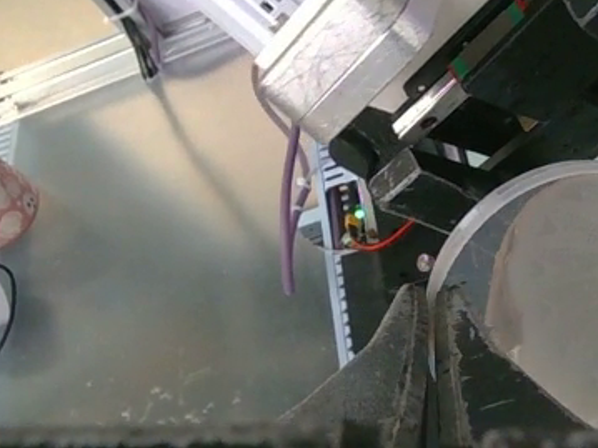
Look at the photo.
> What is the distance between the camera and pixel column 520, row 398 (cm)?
It's roughly 8.4 cm from the lens.
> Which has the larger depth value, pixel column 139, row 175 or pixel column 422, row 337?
My answer is pixel column 139, row 175.
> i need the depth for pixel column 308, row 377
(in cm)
Depth: 55.8 cm.
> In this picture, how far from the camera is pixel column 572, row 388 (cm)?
Roughly 16.0 cm from the viewpoint.
